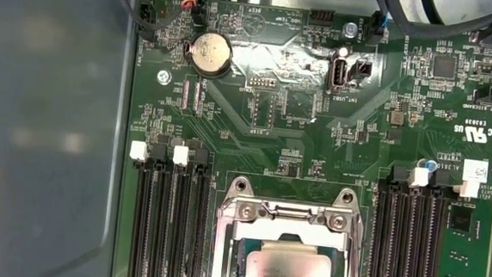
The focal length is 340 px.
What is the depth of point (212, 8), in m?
0.179
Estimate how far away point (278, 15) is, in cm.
17.9
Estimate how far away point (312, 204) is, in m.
0.176
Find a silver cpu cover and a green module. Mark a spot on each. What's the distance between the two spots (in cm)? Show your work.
Silver cpu cover: at (276, 245), depth ≈ 17.1 cm
Green module: at (323, 155), depth ≈ 17.8 cm
Offset in the image plane ≈ 5.2 cm
Depth offset = 17.8 − 17.1 = 0.7 cm
Distance = √(offset in the image plane² + depth offset²) = √(5.2² + 0.7²) = 5.2 cm
